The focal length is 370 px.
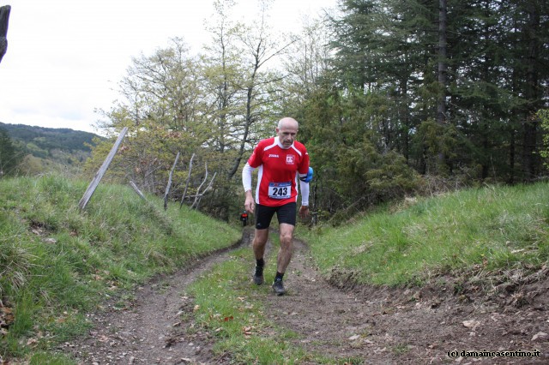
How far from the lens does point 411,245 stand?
242 inches

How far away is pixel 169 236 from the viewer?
364 inches

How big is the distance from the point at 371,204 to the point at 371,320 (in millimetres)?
9366

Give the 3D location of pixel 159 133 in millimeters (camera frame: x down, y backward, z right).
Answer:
(-2290, -17188, -5316)

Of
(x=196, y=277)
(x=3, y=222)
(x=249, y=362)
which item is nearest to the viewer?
(x=249, y=362)

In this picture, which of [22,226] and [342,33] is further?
[342,33]

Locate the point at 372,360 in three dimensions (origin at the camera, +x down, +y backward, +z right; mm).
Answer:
(1476, -3070, 814)

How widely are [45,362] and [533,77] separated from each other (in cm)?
2106

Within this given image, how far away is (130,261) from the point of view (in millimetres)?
6766

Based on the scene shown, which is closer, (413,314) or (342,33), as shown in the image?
(413,314)

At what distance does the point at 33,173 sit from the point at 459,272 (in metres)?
8.19

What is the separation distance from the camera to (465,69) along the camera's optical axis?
751 inches

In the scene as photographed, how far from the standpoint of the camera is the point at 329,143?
15984 millimetres

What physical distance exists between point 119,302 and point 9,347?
2.07 meters

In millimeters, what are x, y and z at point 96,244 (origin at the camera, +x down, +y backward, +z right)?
(1068, -6355, -3055)

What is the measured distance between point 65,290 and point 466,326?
4.39 m

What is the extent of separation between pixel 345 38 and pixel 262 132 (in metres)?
9.59

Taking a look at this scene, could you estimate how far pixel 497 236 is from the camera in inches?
182

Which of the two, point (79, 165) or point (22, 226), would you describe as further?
point (79, 165)

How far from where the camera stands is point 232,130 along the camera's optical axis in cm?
2877

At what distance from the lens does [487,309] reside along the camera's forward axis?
357 cm

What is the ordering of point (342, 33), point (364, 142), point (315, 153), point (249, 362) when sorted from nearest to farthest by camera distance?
point (249, 362), point (364, 142), point (315, 153), point (342, 33)

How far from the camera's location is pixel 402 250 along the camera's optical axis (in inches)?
245
